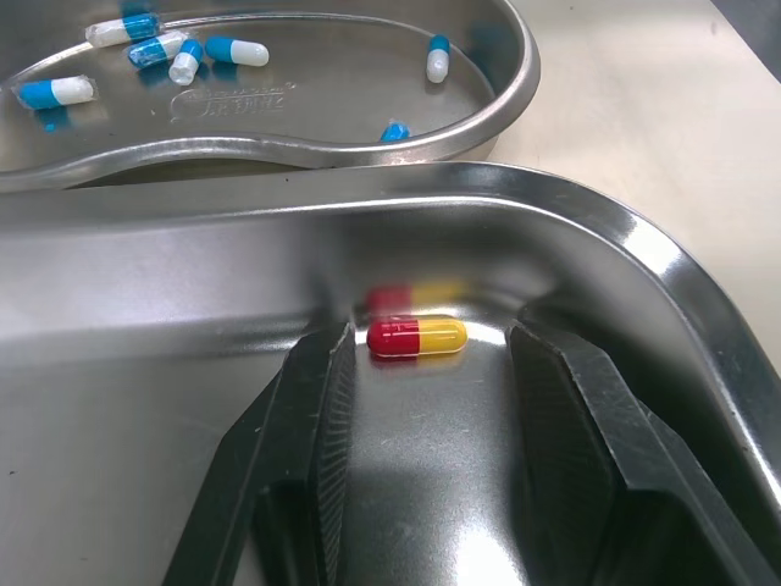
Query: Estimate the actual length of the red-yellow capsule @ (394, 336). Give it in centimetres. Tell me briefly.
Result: Roughly 2.1 centimetres.
